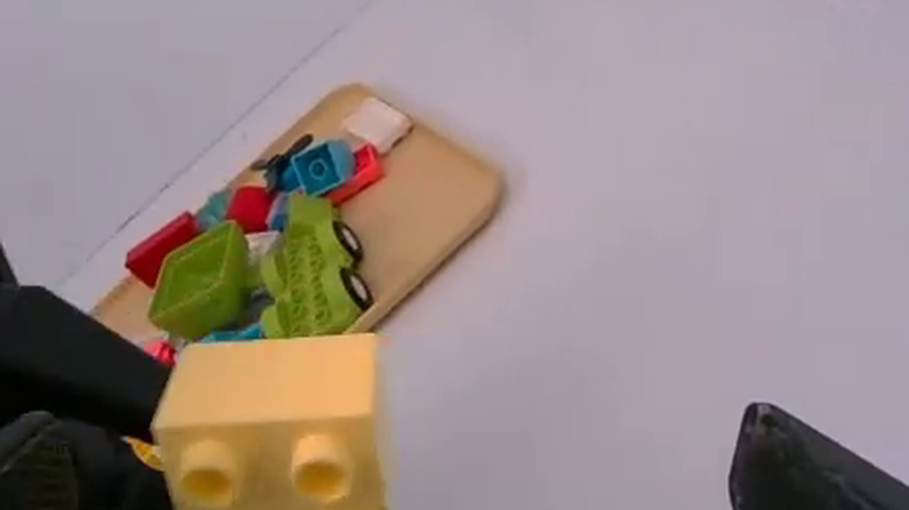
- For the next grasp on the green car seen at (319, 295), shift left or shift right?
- Left, as far as I can tell.
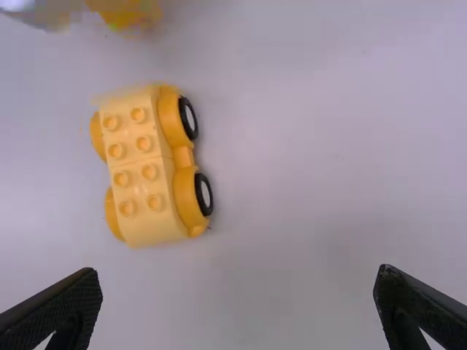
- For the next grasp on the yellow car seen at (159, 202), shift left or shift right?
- Left, as far as I can tell.
